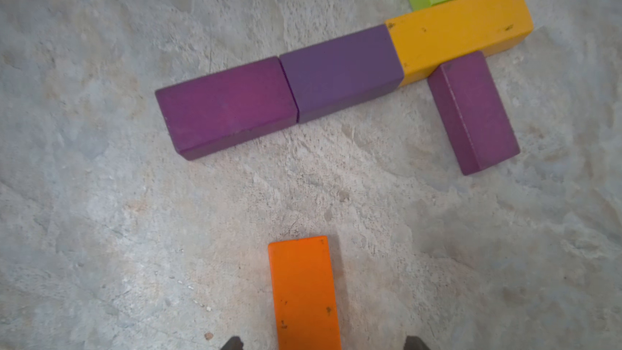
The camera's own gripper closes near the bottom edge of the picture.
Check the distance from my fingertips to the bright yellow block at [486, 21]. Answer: I estimate 19.4 cm.
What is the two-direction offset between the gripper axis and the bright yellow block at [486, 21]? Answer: Shift 9.9 cm right and 11.7 cm up.
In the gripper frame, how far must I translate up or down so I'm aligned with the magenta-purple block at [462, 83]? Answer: It's 8.5 cm up in the gripper's frame.
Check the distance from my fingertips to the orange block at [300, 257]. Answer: I estimate 3.8 cm.
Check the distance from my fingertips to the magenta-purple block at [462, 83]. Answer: I estimate 15.2 cm.
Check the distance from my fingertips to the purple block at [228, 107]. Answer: I estimate 10.9 cm.
